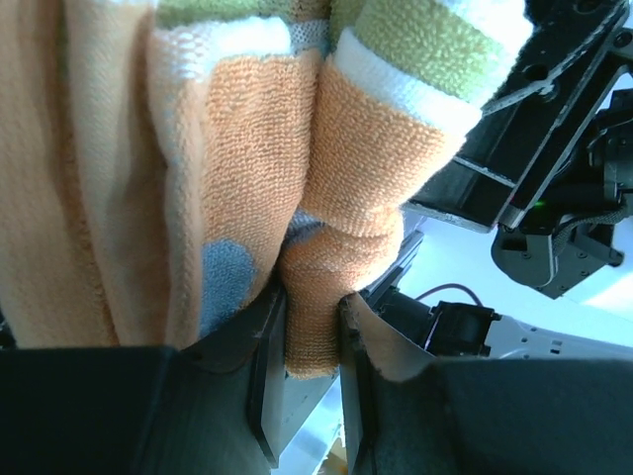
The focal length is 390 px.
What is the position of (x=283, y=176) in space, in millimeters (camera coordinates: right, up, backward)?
(-9, 17, -104)

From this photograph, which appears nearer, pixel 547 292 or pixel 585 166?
pixel 585 166

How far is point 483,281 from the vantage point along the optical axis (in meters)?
0.75

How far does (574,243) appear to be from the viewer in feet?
0.84

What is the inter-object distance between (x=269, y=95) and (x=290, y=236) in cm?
5.0

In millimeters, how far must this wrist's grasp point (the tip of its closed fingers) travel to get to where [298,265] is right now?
26

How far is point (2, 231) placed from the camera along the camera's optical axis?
8.2 cm

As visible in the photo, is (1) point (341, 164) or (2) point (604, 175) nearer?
(1) point (341, 164)

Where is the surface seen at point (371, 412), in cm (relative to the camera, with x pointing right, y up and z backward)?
(1.0, -3.2, -7.1)

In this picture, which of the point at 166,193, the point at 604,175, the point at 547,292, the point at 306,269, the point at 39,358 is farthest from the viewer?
the point at 547,292

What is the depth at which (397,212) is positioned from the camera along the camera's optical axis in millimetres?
119

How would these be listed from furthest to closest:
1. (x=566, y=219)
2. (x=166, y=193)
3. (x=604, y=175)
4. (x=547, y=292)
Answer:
1. (x=547, y=292)
2. (x=566, y=219)
3. (x=604, y=175)
4. (x=166, y=193)

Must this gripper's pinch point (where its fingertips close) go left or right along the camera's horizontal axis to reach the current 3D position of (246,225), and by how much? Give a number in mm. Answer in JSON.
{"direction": "left", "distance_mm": 17}

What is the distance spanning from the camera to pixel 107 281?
9.9 cm

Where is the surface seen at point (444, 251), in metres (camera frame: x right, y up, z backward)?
(0.253, -0.021, -0.771)

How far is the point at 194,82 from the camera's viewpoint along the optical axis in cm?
7.7

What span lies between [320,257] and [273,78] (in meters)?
0.06

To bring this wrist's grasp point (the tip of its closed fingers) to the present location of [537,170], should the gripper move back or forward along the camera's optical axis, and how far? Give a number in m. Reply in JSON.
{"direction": "forward", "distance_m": 0.021}

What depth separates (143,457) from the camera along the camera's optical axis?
3.5 centimetres

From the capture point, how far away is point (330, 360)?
138 mm

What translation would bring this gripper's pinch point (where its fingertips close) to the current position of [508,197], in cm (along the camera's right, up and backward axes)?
(8.4, 3.8, -1.5)

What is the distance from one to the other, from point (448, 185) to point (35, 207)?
0.14 m

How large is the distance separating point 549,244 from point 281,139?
0.22 metres

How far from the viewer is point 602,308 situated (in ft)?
0.94

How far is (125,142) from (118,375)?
2.59 inches

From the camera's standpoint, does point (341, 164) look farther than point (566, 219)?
No
